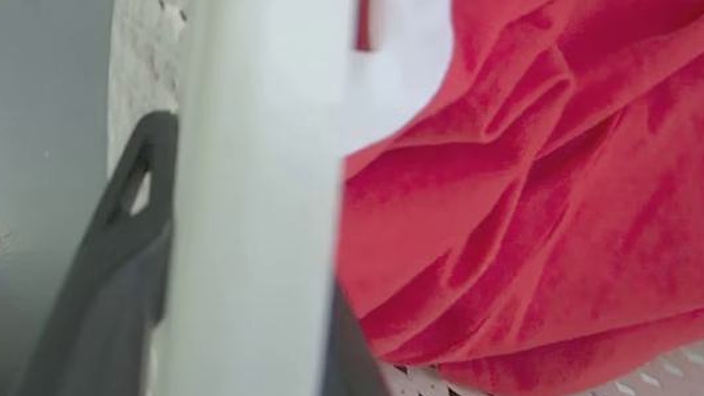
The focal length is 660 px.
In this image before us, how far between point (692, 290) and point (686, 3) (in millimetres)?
90

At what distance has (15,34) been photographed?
336 millimetres

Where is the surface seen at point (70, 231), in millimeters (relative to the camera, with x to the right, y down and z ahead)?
(-186, 26, 417)

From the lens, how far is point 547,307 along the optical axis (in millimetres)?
232

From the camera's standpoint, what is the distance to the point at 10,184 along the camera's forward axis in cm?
37.9

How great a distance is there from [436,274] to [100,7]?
0.878 ft

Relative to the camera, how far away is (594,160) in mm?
220

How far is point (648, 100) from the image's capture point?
22.7 cm

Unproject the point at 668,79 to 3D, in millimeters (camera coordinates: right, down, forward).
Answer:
(96, -38, 228)

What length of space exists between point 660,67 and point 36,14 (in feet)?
0.987

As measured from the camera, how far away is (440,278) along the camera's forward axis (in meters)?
0.192

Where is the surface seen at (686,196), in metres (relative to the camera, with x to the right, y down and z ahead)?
(0.104, -0.002, 0.242)

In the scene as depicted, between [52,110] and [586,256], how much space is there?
0.295 m

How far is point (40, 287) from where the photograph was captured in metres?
0.425

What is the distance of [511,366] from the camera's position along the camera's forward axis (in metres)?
0.246

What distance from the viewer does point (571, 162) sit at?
0.710ft
